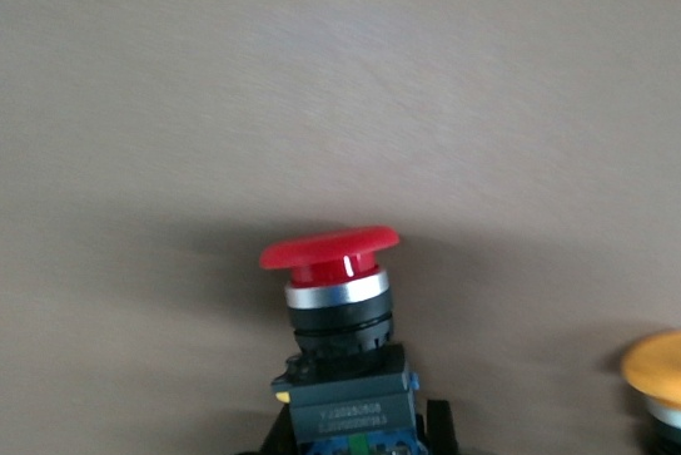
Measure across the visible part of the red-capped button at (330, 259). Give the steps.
True size ≈ 1.4 cm
Edges: (326, 233), (335, 283)
Size in the image = √((335 - 326)² + (283 - 233)²) = 51 px
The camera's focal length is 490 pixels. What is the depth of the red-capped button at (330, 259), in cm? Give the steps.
Distance = focal length · true size / size in the image = 490 · 1.4 / 51 = 13.5 cm
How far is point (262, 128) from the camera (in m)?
0.146
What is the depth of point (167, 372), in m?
0.155
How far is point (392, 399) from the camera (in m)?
0.128
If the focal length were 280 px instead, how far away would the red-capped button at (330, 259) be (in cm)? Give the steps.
Distance = focal length · true size / size in the image = 280 · 1.4 / 51 = 7.7 cm
